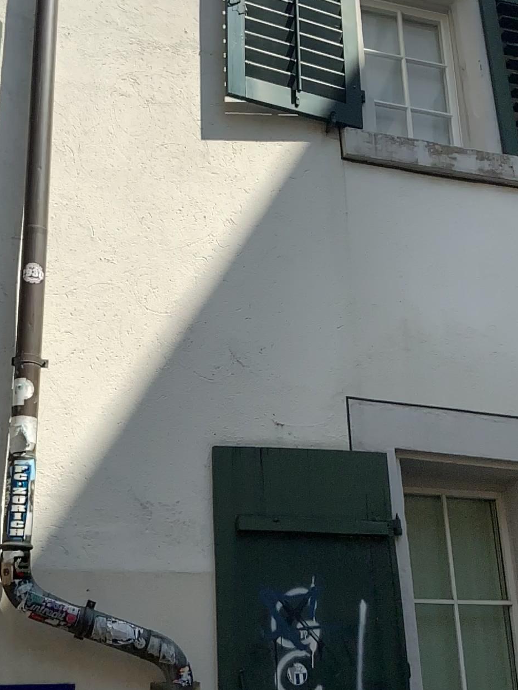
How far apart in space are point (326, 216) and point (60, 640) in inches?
88.3

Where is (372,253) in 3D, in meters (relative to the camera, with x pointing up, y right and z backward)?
(0.43, 0.53, -4.22)

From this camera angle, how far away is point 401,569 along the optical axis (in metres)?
3.79

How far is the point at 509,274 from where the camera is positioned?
4442mm

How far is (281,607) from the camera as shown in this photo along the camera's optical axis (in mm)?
3425

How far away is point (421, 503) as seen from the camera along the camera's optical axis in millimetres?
4229

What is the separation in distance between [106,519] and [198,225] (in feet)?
4.56

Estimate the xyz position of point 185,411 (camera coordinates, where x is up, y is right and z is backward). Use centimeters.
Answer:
(-27, -30, -364)

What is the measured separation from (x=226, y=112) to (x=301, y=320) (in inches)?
42.5

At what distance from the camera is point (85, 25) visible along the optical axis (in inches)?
164

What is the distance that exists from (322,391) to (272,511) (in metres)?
0.60

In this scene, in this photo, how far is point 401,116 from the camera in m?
4.72

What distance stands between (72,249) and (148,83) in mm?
964

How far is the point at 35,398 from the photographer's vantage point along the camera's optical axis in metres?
3.41

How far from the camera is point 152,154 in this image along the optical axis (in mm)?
4026

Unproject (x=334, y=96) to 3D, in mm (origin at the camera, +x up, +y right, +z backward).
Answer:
(1236, 375, -4503)

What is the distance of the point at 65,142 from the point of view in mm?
3898

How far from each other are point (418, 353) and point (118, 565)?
5.52ft
